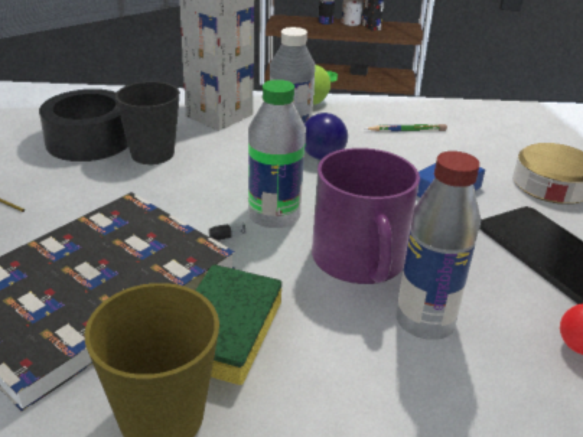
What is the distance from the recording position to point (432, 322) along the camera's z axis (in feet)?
1.703

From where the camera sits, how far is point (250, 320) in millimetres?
500

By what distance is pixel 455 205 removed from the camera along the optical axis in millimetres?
465

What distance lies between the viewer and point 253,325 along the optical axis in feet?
1.628

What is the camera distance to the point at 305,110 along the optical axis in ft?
2.578

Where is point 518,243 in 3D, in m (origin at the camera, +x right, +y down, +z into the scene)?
(0.219, 0.023, 0.633)

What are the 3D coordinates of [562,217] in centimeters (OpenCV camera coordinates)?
(28.3, -0.2, 68.9)

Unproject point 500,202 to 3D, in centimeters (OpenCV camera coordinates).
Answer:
(22.5, -1.8, 70.7)

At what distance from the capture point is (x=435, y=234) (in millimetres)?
474

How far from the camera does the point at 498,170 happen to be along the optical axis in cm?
76.5

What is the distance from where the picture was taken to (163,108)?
700mm

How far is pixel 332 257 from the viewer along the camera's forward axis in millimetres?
578
